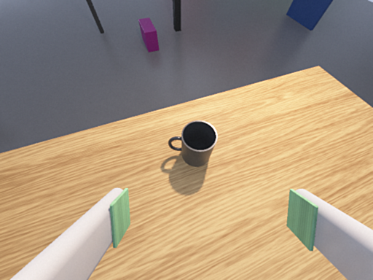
Check whether the spot at (273, 174) lies at a greater depth than the spot at (181, 122).
No
Estimate how far the spot at (366, 158) lies from the mug at (196, 140) in the physical scene. Give it in cm.
53.4 cm
Does the mug at (196, 140) appear closer to the camera than the spot at (167, 279) in this picture?
No
What's the distance to the spot at (12, 139) from the camera position? Give it in cm.
118.2 cm
What's the z-distance of the spot at (366, 158) from the camera? Give it in cm.
45.7 cm
Is the spot at (206, 135) more distant from the camera than 20 cm?
Yes
I want to know how far the spot at (242, 238) is from the camera. Give it in cm.
34.8 cm
